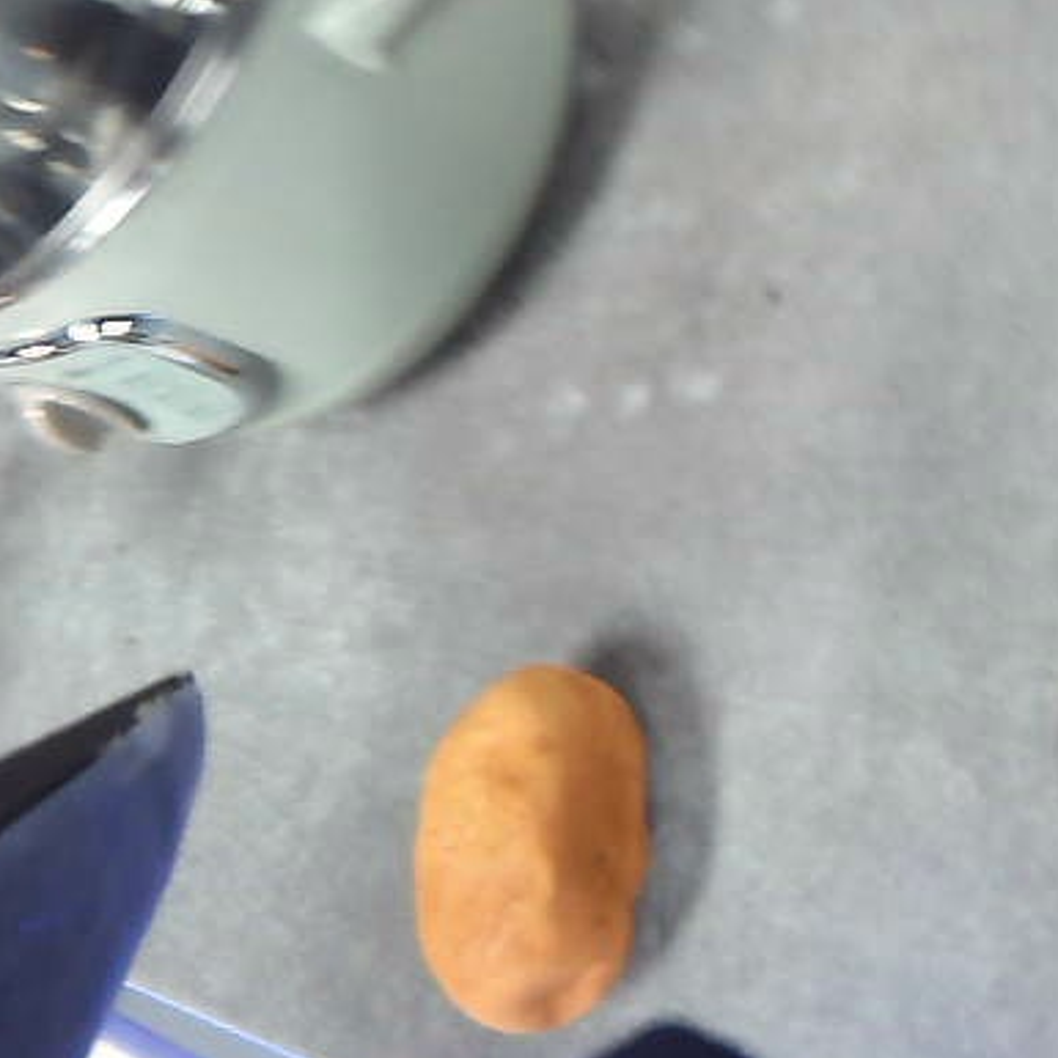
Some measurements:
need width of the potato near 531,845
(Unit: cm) Just about 6.5cm.
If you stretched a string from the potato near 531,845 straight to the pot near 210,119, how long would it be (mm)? ~206mm
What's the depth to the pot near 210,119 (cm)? 32.7cm or so.
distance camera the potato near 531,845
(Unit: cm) Its depth is about 31.5cm.
